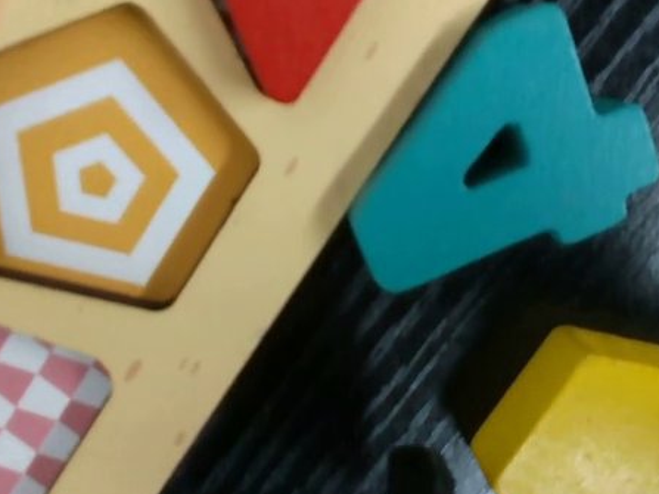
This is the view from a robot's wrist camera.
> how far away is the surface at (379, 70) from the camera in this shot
107 millimetres from the camera.
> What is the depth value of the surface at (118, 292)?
Close to 114 millimetres.
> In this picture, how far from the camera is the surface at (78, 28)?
About 105 millimetres.
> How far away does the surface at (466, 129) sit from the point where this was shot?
Roughly 105 millimetres from the viewpoint.
